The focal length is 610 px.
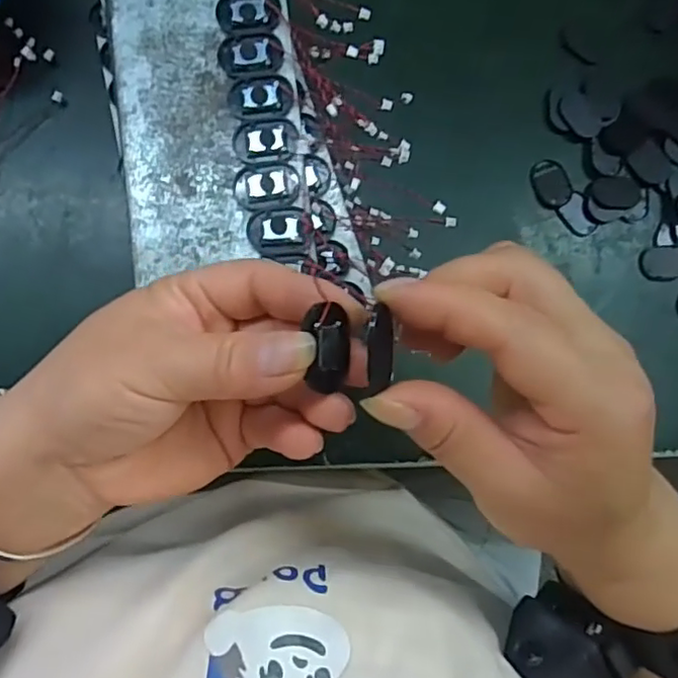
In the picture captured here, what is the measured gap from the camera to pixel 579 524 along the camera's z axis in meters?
0.188

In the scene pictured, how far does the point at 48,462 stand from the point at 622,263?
321mm

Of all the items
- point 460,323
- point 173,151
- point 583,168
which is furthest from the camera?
point 583,168

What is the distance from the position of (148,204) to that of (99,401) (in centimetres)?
11.1

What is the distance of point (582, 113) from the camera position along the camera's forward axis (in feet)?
1.201

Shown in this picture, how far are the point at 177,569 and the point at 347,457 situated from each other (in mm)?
123

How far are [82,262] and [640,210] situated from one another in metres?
0.319

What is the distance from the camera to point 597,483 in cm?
18.2

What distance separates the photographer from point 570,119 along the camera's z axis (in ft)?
1.199

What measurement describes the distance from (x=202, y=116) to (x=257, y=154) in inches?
1.21

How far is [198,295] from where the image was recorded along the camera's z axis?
0.710 ft

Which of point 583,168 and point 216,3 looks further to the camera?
point 583,168

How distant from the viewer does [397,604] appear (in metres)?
0.244

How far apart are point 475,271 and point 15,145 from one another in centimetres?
26.7

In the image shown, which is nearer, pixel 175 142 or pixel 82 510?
pixel 82 510

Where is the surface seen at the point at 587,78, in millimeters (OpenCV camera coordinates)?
(148, -155, 371)

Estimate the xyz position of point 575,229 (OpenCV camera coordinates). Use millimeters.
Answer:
(138, -64, 363)

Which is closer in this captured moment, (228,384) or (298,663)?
(228,384)

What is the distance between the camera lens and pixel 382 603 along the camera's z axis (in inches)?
9.62

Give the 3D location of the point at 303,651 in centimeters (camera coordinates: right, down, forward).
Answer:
(-1.3, 11.2, 21.8)

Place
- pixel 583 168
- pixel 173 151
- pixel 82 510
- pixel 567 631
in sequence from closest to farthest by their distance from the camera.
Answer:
pixel 82 510, pixel 567 631, pixel 173 151, pixel 583 168

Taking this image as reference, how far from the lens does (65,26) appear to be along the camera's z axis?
1.082 feet

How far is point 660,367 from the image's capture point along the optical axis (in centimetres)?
36.8
